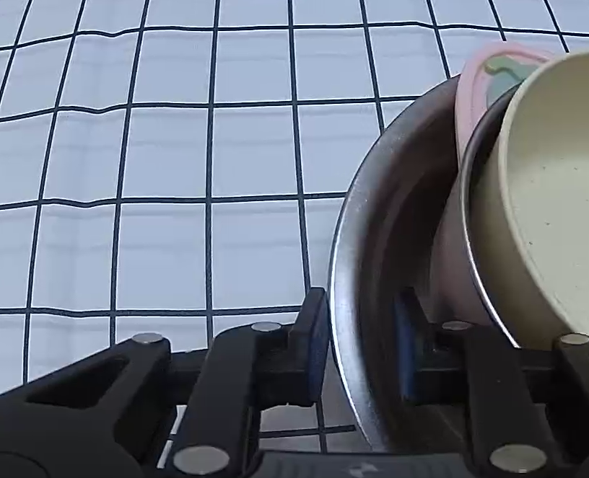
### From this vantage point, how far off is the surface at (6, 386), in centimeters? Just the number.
19.2

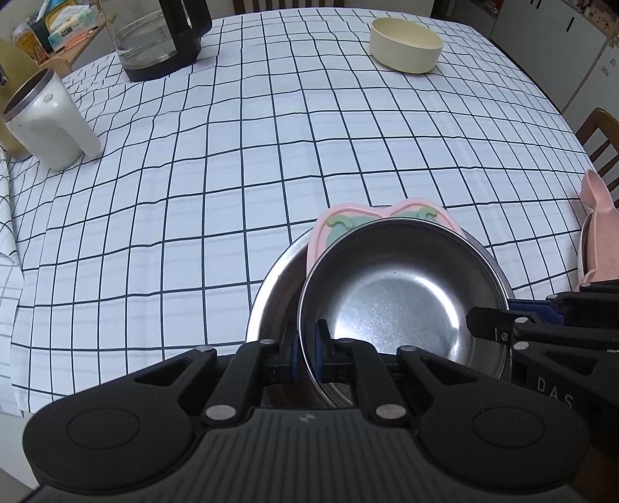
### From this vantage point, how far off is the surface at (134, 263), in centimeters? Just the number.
23.5

